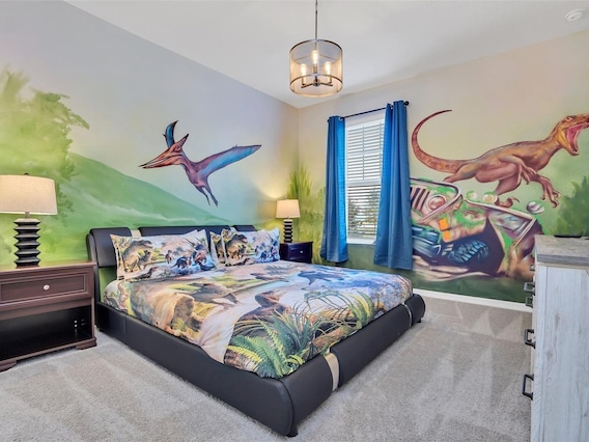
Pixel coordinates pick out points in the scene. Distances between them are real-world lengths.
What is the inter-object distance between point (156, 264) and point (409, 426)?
225 centimetres

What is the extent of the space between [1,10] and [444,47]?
404 cm

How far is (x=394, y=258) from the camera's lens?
400cm

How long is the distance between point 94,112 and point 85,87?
8.9 inches

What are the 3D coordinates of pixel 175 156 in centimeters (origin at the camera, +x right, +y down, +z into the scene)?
(-138, -76, 358)

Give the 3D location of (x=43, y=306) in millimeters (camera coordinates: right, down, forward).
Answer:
(-1854, 632, 2296)

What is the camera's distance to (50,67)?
270cm

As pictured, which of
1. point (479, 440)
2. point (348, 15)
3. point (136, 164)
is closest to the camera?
point (479, 440)

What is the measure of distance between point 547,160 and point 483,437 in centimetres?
297

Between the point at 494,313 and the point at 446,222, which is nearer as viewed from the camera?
the point at 494,313

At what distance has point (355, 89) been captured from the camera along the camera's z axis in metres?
4.38

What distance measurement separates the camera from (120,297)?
250 centimetres

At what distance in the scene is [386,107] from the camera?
13.6 feet

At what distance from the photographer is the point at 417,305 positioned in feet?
8.96

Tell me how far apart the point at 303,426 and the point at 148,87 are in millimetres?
3489

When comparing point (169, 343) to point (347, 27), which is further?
point (347, 27)

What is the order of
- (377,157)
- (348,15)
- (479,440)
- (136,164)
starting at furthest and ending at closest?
(377,157)
(136,164)
(348,15)
(479,440)

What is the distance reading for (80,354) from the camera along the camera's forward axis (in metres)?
2.33

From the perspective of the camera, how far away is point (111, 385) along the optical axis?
1.89 metres

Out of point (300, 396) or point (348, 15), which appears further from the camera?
point (348, 15)

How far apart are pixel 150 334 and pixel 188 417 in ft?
2.42

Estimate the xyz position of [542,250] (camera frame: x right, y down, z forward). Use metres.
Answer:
(1.02, 0.12, 1.20)

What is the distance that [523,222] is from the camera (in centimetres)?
322
